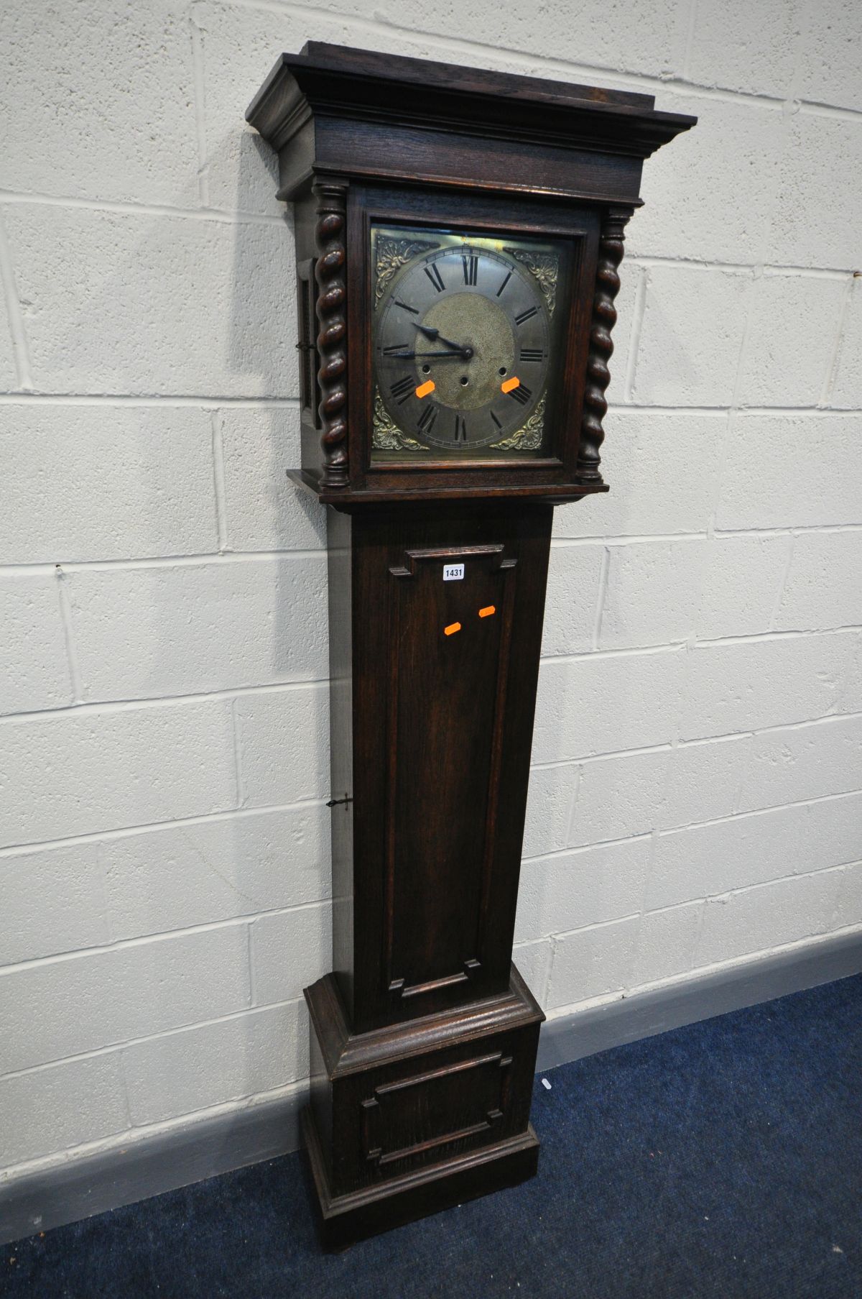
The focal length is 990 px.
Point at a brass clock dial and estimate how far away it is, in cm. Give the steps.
Pixel: (461, 344)
Edge pixels: (461, 235), (461, 456)
Apparent size = 456 - 235 = 221 px
Physical size: about 28.3 cm
Depth = focal length * physical size / apparent size = 990 * 28.3 / 221 = 126.8 cm
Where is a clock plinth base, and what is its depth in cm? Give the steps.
Pixel: (418, 1108)
Edge pixels: (314, 1197), (540, 1012)
Apparent size = sqrt((540 - 314)^2 + (1197 - 1012)^2) = 292 px
Physical size: about 52.4 cm
Depth = focal length * physical size / apparent size = 990 * 52.4 / 292 = 177.7 cm
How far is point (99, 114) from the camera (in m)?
1.264
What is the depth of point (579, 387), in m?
1.337
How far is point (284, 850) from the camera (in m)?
1.737
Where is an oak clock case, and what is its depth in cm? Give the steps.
Pixel: (437, 569)
Edge pixels: (410, 1215), (465, 69)
Apparent size = sqrt((465 - 410)^2 + (1215 - 69)^2) = 1147 px
Physical size: about 159.2 cm
Depth = focal length * physical size / apparent size = 990 * 159.2 / 1147 = 137.4 cm
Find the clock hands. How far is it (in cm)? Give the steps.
Pixel: (444, 355)
Edge pixels: (388, 356), (471, 352)
Apparent size = sqrt((471 - 388)^2 + (356 - 352)^2) = 83 px
Physical size: about 10.7 cm
Depth = focal length * physical size / apparent size = 990 * 10.7 / 83 = 127.6 cm
